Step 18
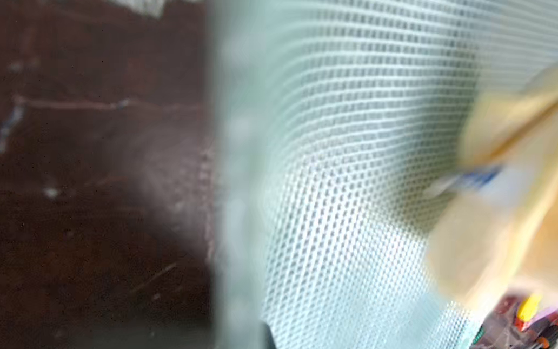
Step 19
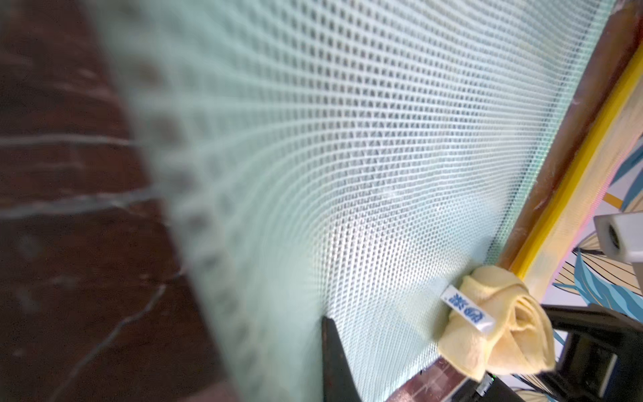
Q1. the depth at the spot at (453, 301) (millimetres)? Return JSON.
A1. {"result_mm": 159}

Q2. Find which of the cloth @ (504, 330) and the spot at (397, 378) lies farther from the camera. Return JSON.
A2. {"result": "spot at (397, 378)"}

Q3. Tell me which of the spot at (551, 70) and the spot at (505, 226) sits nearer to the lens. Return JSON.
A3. {"result": "spot at (551, 70)"}

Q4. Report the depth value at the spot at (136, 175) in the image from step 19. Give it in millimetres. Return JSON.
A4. {"result_mm": 48}

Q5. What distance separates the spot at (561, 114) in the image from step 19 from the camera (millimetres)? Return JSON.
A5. {"result_mm": 155}

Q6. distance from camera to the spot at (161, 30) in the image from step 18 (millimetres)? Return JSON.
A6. {"result_mm": 58}

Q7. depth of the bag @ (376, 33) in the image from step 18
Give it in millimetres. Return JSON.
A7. {"result_mm": 79}

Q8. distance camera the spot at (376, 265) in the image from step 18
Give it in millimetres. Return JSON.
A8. {"result_mm": 134}

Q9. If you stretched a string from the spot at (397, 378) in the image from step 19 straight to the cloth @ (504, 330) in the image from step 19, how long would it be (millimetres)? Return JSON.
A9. {"result_mm": 83}

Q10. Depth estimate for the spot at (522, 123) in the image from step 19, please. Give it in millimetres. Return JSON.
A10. {"result_mm": 127}

